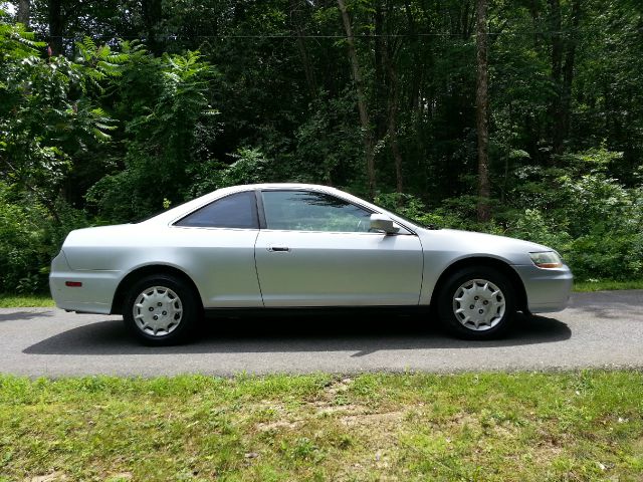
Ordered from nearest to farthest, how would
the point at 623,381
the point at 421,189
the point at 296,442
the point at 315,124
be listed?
the point at 296,442 → the point at 623,381 → the point at 315,124 → the point at 421,189

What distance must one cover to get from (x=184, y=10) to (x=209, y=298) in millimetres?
14736

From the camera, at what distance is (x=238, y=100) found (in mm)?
17297

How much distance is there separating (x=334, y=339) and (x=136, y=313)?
1961mm

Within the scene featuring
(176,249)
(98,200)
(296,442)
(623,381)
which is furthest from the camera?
(98,200)

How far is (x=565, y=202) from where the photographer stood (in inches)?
480

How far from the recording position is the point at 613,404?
3.38 meters

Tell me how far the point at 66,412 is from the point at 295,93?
17.8 m

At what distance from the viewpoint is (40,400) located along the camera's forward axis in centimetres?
362

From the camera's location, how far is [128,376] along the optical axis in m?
4.18

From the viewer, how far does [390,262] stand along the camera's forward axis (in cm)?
506

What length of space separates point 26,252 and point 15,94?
2752 millimetres

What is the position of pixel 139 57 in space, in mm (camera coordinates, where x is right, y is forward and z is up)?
(-4037, 11555, 4059)

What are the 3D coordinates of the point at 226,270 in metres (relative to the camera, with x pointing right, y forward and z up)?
(-0.92, 5.04, -0.29)

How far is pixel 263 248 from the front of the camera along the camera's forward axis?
16.6ft

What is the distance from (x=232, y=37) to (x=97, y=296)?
14.8 m

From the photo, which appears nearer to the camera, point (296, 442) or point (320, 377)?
point (296, 442)

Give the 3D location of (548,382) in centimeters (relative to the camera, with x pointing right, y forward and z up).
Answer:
(164, 378, -102)

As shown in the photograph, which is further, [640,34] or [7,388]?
[640,34]

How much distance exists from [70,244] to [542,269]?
4.66 m

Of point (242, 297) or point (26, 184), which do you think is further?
point (26, 184)

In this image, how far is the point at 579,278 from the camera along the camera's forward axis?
343 inches

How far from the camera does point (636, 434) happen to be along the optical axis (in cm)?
306
